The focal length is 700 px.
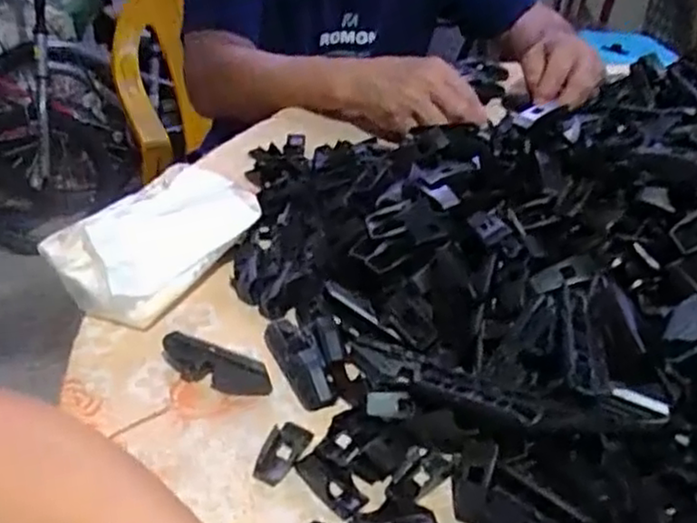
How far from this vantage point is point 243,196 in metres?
0.519

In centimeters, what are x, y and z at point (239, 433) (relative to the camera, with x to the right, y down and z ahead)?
(-6.1, 9.6, 39.0)

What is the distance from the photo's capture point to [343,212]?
49.7cm

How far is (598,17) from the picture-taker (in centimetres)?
245.8

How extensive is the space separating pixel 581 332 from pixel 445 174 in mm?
165

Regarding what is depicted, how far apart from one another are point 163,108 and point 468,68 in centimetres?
133.6

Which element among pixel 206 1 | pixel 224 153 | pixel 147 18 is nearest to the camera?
pixel 224 153

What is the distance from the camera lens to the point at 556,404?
0.364 meters

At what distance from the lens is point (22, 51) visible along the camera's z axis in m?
1.698

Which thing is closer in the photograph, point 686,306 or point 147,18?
point 686,306

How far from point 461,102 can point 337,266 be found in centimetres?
29.4

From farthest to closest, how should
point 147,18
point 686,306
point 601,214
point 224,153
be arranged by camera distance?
point 147,18 → point 224,153 → point 601,214 → point 686,306

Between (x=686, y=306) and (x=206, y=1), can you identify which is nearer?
(x=686, y=306)

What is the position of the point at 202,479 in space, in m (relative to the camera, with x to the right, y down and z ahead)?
(-0.076, 0.114, 0.363)

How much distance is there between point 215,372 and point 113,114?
66.46 inches

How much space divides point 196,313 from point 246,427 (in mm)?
104

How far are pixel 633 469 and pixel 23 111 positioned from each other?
1.658 metres

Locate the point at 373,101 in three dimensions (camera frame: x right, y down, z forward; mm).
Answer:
(25, -161, 705)

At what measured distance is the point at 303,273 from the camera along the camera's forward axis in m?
0.477

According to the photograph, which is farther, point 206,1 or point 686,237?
point 206,1

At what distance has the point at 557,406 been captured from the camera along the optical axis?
1.191ft

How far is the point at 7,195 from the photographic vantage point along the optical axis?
1.752m

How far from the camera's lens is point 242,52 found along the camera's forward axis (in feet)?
2.641
